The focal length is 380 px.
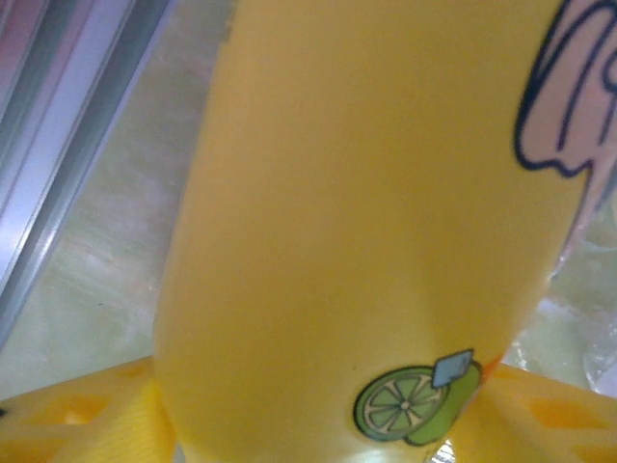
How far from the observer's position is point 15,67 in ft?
0.34

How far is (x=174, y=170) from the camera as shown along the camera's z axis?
0.355 ft

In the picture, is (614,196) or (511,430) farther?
(614,196)

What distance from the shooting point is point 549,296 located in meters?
0.12

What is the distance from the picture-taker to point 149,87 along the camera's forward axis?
0.10 metres

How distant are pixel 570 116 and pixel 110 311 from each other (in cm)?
12.7

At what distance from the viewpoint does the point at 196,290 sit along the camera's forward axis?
6.4 cm

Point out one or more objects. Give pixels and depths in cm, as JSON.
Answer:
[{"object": "metal rail", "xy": [58, 145], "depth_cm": 10.7}, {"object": "yellow-labelled bottle", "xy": [366, 193], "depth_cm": 5.2}]

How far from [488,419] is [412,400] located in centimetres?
1.8

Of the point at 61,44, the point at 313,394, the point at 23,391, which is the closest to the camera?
the point at 313,394

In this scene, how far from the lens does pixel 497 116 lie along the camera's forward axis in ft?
0.16

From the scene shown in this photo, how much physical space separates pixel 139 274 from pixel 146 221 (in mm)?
17

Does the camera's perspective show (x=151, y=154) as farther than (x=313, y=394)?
Yes

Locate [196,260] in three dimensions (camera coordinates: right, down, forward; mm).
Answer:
(-19, 5, 64)

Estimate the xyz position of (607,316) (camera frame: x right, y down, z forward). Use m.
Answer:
(0.102, 0.029, 0.128)

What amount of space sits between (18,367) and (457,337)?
0.451 ft

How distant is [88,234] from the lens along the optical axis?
11.2 cm

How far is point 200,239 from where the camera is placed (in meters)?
0.06
